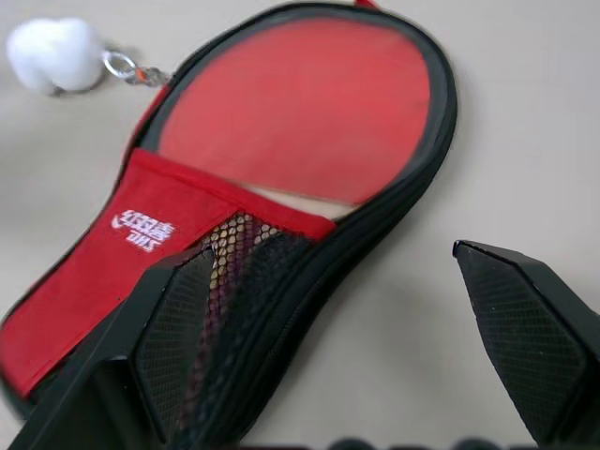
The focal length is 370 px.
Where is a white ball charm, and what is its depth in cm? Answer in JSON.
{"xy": [54, 55], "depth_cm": 26.0}
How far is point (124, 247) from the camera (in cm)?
17.2
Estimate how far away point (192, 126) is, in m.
0.218
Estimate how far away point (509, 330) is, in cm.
7.8
